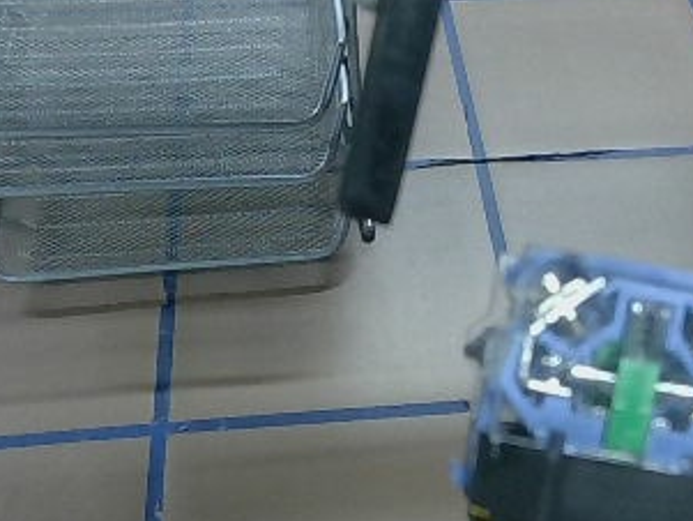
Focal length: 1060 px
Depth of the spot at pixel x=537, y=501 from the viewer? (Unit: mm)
117 mm.
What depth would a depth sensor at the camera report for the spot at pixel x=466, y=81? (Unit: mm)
925 mm.
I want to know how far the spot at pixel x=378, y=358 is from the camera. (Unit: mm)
714 mm.
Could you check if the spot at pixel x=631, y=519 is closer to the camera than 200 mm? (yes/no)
Yes.
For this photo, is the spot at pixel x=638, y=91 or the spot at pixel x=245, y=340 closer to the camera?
The spot at pixel x=245, y=340.
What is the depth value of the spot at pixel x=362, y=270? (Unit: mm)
771 mm.
